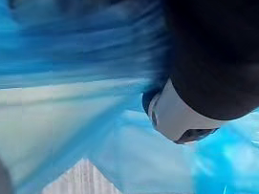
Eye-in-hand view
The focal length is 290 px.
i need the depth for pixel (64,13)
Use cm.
Its depth is about 8.5 centimeters.
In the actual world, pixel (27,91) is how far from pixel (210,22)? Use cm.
Around 6.6 centimeters, point to point.
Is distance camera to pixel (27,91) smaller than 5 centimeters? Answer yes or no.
no
